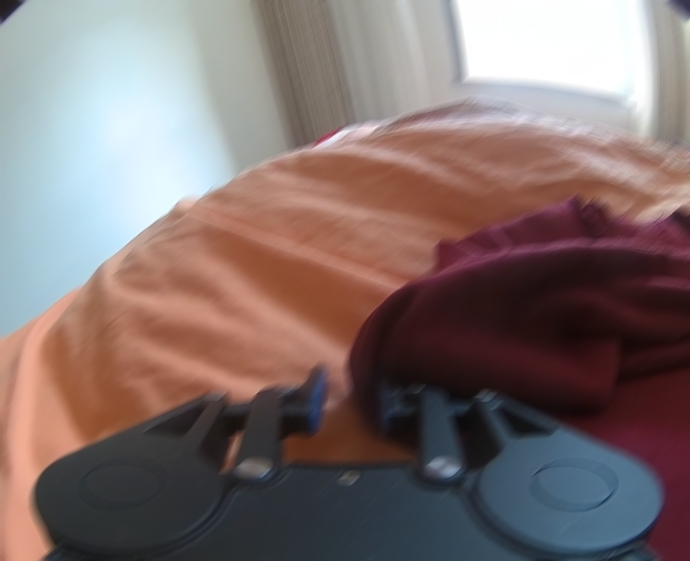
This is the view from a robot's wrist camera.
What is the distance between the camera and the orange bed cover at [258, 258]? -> 236 millimeters
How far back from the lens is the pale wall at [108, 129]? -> 976 millimeters
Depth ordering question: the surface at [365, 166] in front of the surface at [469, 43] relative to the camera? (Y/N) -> Y
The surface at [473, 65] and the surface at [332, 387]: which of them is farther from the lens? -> the surface at [473, 65]
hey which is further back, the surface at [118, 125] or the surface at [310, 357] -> the surface at [118, 125]
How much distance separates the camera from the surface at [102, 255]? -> 1089 millimeters
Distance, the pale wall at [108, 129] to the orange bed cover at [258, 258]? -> 1437 millimeters
